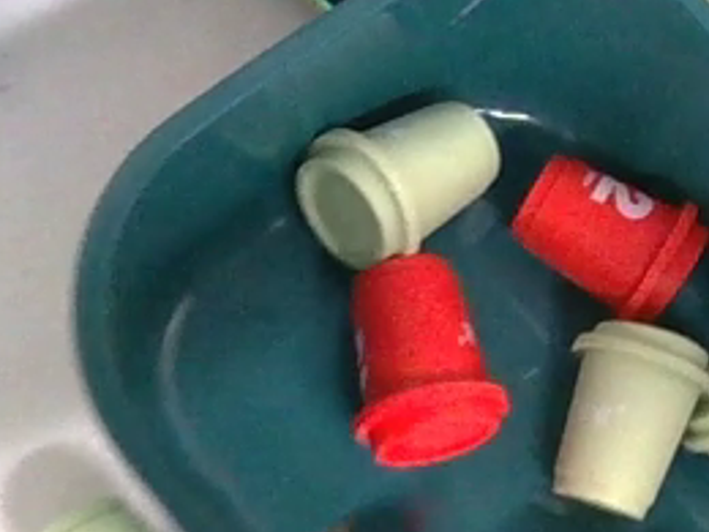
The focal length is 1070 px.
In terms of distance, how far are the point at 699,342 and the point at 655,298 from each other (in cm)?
2.6

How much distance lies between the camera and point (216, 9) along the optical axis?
0.933 feet

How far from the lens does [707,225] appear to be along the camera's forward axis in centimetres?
26.9

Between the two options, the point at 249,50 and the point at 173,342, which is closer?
the point at 173,342

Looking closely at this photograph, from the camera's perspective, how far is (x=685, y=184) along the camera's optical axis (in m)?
0.267

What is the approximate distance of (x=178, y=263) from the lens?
9.70 inches

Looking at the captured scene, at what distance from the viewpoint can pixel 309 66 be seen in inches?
8.54

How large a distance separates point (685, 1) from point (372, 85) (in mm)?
71

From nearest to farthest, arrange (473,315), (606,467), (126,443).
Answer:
1. (126,443)
2. (606,467)
3. (473,315)

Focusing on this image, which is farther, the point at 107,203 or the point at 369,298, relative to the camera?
the point at 369,298

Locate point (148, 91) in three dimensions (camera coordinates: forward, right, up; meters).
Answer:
(0.275, -0.049, 0.042)

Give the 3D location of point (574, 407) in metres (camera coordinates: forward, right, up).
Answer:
(0.257, 0.054, -0.035)

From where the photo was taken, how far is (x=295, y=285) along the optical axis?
26.5cm

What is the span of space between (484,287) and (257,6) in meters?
0.092

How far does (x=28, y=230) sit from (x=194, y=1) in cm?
7.2

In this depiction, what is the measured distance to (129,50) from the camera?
277mm

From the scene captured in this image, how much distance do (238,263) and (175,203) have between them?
4.5cm

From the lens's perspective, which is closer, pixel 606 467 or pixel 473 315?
pixel 606 467

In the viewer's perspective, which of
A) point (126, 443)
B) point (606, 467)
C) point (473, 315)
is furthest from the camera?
point (473, 315)

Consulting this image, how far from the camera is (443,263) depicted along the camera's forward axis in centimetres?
25.1

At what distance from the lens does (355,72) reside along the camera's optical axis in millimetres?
234

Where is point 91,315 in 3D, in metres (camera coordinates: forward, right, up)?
(0.193, -0.045, -0.009)

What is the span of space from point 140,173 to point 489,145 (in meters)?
0.092
